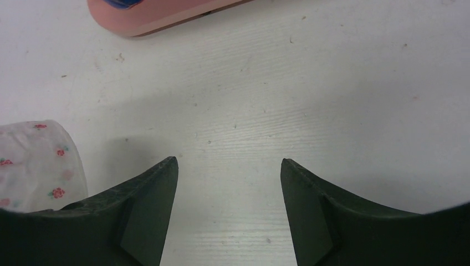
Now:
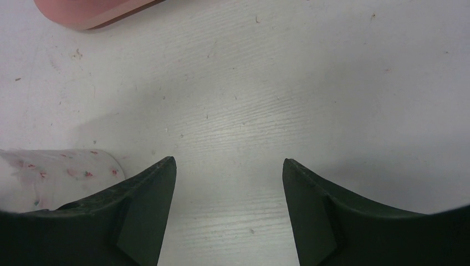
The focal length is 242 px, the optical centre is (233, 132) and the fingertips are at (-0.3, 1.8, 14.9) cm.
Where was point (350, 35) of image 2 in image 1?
[380, 61]
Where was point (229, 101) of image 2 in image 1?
[258, 113]
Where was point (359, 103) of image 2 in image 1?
[383, 127]
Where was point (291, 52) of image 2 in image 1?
[321, 73]
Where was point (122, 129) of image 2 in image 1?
[153, 131]
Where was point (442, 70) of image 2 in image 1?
out of view
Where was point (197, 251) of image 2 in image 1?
[214, 254]
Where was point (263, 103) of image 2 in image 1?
[290, 119]
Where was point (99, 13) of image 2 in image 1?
[145, 23]
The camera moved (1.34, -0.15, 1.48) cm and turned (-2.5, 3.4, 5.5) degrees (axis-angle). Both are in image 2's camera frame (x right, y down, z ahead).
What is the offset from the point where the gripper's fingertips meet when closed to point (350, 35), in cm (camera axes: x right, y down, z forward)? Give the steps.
In image 1: (380, 61)
Lens distortion: small
With the camera's turn undone = (380, 61) rotated by (2.5, -3.4, -5.5) degrees = (355, 39)
Shift in x = 355 - 350 = 5 px, too small to triangulate
Depth by eye ≈ 22.8 cm
Right of the camera ≈ 11.2 cm
Down from the camera ≈ -9.3 cm
Offset = (right, down, depth) - fingertips = (11.2, -9.3, 22.8) - (-0.3, 1.8, 14.9) = (11.5, -11.1, 7.9) cm
If I closed now, would that point be between the fingertips? no
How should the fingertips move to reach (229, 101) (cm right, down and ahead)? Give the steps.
In image 1: (258, 113)
Lens distortion: small
With the camera's turn undone = (258, 113) rotated by (2.5, -3.4, -5.5) degrees = (241, 101)
Shift in x = 241 - 229 = 12 px
Pixels from centre = 241 - 233 = 8 px
Depth = (focal length × move right - pixels from centre × move ahead) / shift = (242 × 1.34 - 8 × 1.48) / 12 = (324.28 - 11.84) / 12 = 312.44 / 12 = 26.0 cm
Right of the camera = (x - centre x) × depth / focal length = (229 - 233) × 26.0 / 242 = -0.4 cm
Down from the camera = (y - centre y) × depth / focal length = (101 - 132) × 26.0 / 242 = -3.3 cm
Offset = (right, down, depth) - fingertips = (-0.4, -3.3, 26.0) - (-0.3, 1.8, 14.9) = (-0.1, -5.1, 11.1) cm
If I closed now, would that point be between the fingertips? no
